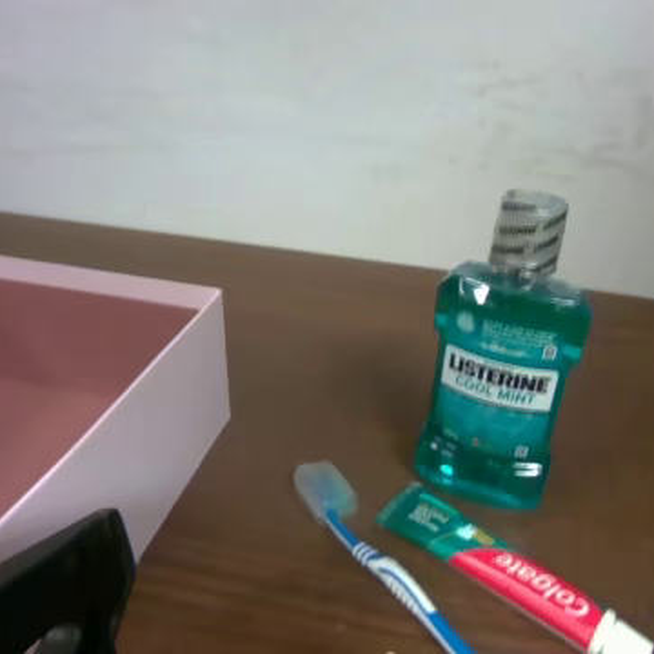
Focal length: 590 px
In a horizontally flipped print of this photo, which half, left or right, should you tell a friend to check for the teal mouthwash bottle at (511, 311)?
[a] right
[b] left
[b]
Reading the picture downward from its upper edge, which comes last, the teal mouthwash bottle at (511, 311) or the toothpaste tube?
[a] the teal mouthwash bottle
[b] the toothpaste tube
[b]
